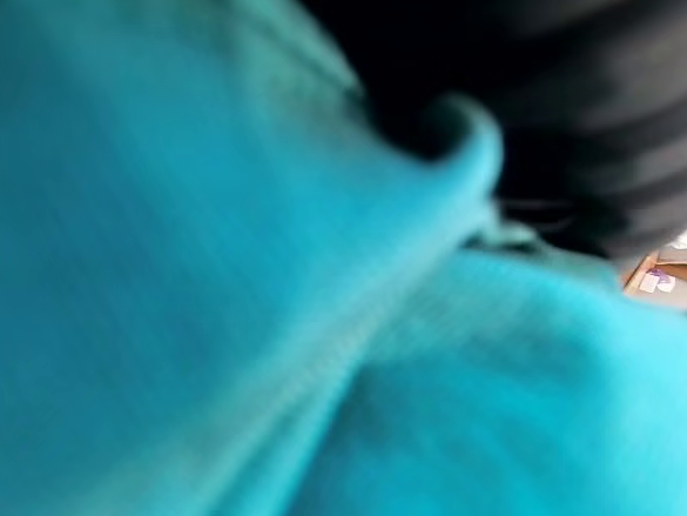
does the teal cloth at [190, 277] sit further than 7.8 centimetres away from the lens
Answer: Nope.
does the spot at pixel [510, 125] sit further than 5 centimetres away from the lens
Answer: Yep.
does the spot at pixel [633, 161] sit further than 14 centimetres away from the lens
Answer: Nope.
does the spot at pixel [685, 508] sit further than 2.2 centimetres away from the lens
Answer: Yep.
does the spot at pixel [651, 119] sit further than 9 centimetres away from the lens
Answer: Nope.
